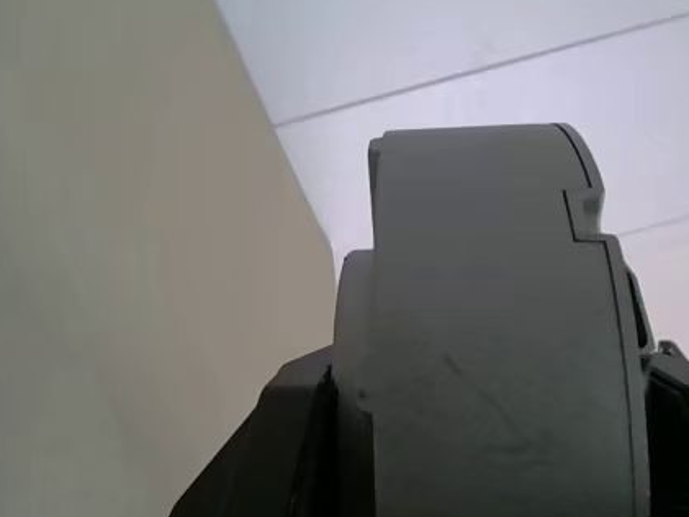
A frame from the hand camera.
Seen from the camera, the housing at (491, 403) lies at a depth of seven centimetres.
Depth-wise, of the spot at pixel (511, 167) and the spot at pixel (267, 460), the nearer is the spot at pixel (267, 460).
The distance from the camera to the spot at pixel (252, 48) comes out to sixty-four centimetres.
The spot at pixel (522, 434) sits seven centimetres from the camera.
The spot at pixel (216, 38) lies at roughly fifty-nine centimetres from the camera.
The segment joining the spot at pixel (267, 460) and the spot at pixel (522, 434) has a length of three centimetres.
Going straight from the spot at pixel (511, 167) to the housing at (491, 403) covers four centimetres.
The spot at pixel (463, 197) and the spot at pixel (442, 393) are three centimetres apart.
